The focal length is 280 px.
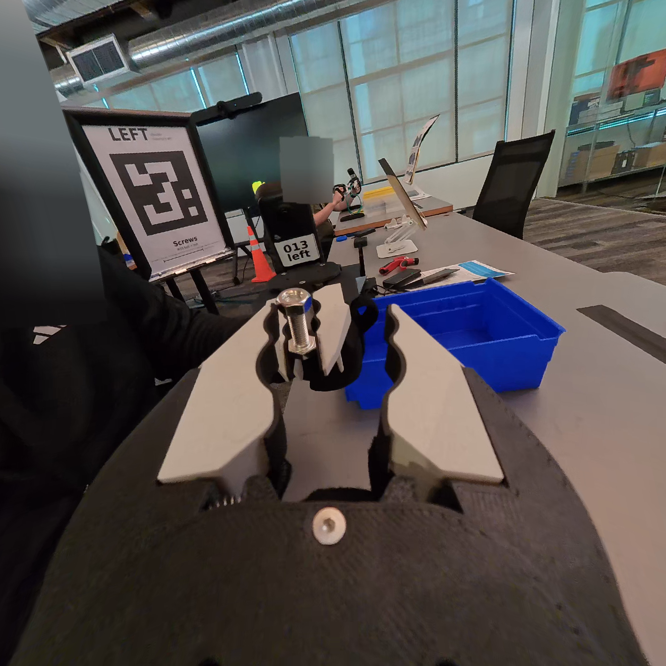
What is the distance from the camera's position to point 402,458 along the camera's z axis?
7.0 cm

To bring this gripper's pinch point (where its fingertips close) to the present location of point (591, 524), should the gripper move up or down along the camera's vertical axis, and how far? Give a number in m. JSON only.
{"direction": "down", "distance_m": 0.052}

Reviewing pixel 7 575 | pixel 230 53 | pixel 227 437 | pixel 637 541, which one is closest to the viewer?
pixel 227 437

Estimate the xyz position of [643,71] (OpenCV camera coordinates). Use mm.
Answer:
(3864, -3251, 3480)

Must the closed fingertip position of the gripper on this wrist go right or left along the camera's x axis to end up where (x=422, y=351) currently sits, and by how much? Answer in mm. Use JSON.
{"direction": "right", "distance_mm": 31}

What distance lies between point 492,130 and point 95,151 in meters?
5.554

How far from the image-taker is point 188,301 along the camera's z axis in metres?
3.645

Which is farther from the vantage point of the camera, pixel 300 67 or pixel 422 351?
pixel 300 67

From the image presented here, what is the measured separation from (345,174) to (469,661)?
5.294 m

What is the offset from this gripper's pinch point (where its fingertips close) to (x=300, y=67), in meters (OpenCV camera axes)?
(-0.463, -3.769, 3.835)

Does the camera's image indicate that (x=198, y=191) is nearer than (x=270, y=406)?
No

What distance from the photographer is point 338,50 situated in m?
3.896

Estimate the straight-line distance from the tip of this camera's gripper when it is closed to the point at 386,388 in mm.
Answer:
289

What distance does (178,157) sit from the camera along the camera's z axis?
625mm

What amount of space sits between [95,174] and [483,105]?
5.503m

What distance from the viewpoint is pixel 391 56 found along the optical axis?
392.9 centimetres

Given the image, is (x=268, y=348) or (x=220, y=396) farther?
(x=268, y=348)

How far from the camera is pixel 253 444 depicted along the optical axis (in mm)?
67

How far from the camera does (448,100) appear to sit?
4.161 meters

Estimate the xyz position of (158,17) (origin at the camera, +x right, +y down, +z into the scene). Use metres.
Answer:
(-2.099, -3.784, 3.352)

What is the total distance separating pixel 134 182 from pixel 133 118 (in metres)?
0.118

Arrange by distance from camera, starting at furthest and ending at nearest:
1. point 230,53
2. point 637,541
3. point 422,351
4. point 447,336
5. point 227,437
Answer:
point 230,53 > point 447,336 > point 637,541 > point 422,351 > point 227,437

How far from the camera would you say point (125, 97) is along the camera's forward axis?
403.1 centimetres

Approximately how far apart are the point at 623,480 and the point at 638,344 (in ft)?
0.910

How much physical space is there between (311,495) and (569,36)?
5.837 meters

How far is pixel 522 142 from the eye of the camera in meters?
1.359

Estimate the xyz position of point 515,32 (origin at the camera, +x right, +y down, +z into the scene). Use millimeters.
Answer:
(2428, -4004, 3722)
